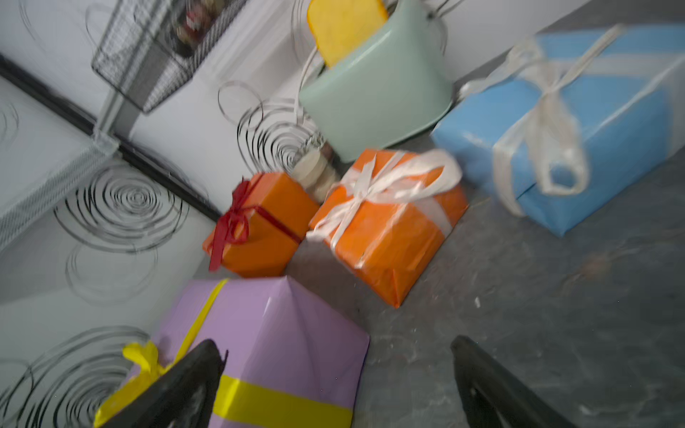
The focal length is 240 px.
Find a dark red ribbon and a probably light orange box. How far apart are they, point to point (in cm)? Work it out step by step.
Dark red ribbon: pixel (234, 217), depth ≈ 41.9 cm
Probably light orange box: pixel (258, 257), depth ≈ 40.9 cm
Difference in the image plane ≈ 7.8 cm
Depth difference = 41.9 - 40.9 = 1.0 cm
Distance = sqrt(difference in the image plane^2 + depth difference^2) = sqrt(7.8^2 + 1.0^2) = 7.9 cm
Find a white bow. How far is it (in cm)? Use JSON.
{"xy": [389, 188], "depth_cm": 24.6}
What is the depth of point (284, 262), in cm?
44.2
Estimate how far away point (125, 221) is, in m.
0.71
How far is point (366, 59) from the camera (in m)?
0.33
